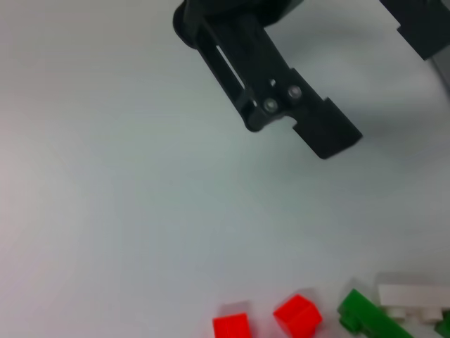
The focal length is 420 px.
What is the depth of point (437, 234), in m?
0.21
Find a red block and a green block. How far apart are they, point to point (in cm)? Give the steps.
Red block: at (232, 327), depth ≈ 18.6 cm
Green block: at (361, 317), depth ≈ 18.4 cm
Offset in the image plane ≈ 5.6 cm
Depth offset = 18.6 − 18.4 = 0.2 cm
Distance = √(offset in the image plane² + depth offset²) = √(5.6² + 0.2²) = 5.6 cm
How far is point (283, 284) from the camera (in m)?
0.21
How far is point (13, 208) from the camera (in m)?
0.24
